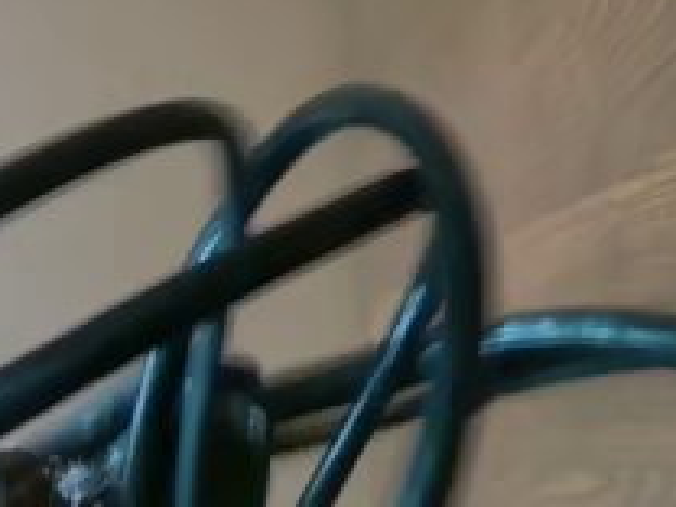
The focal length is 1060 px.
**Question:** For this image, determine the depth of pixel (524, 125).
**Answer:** 28.1 inches

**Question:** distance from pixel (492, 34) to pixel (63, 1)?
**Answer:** 18.8 inches

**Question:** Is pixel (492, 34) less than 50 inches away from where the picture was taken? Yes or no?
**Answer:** yes

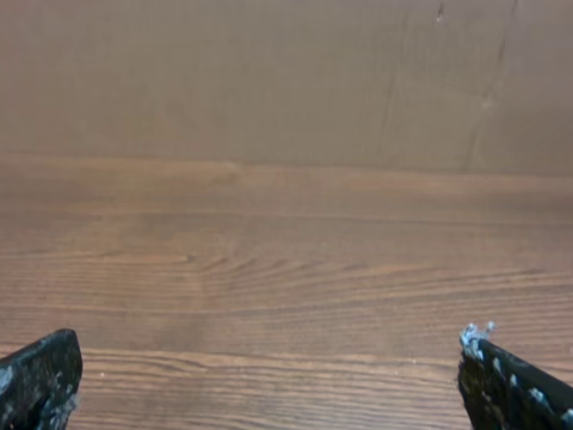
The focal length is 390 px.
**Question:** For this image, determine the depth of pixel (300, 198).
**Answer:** 20.5 inches

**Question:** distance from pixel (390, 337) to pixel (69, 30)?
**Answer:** 22.3 inches

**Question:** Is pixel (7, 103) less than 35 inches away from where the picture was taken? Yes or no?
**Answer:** yes

